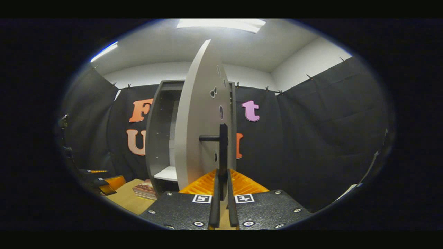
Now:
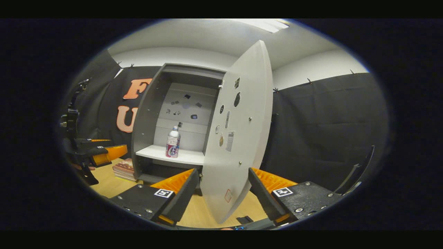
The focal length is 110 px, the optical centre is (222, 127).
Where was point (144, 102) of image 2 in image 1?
[151, 124]
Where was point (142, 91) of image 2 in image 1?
[146, 112]
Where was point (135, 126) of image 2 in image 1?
[147, 150]
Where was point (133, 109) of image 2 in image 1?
[142, 132]
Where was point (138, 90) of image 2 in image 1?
[143, 112]
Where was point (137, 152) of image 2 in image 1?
[155, 175]
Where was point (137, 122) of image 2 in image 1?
[148, 145]
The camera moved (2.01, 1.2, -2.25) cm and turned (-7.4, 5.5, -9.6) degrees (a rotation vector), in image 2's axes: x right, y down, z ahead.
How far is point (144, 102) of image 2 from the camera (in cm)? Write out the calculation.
Match in image 1: (151, 124)
Lens distortion: too large to triangulate
Depth by eye: about 37.3 cm
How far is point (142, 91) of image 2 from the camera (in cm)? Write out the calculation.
Match in image 1: (146, 112)
Lens distortion: too large to triangulate
Depth by eye: about 71.6 cm
